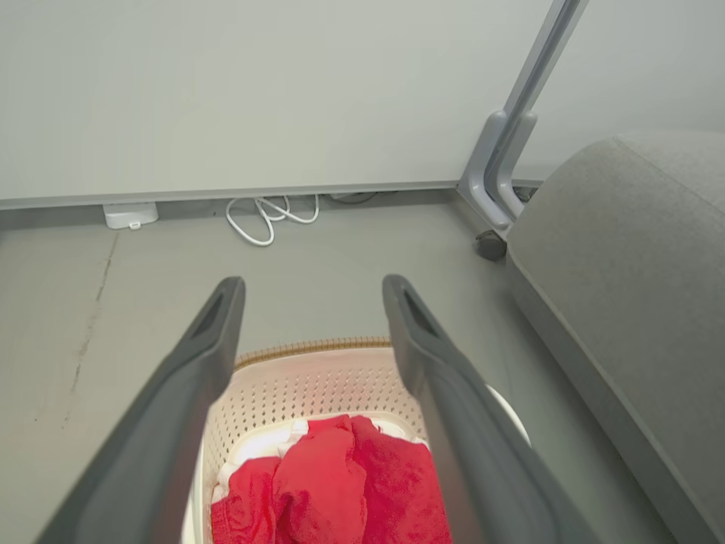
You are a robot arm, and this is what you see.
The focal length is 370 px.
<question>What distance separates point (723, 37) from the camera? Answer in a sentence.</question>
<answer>The estimated depth of point (723, 37) from the camera is 76 cm.</answer>
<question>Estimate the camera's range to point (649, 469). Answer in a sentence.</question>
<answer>The distance from the camera to point (649, 469) is 45 cm.</answer>
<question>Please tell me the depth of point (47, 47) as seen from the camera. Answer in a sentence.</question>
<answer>From the lens, point (47, 47) is about 42 cm away.</answer>
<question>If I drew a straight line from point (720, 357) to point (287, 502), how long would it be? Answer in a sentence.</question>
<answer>Measured point to point, point (720, 357) and point (287, 502) are 43 cm apart.</answer>
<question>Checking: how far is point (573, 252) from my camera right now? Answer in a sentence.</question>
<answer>In this image, the depth of point (573, 252) is roughly 52 cm.</answer>
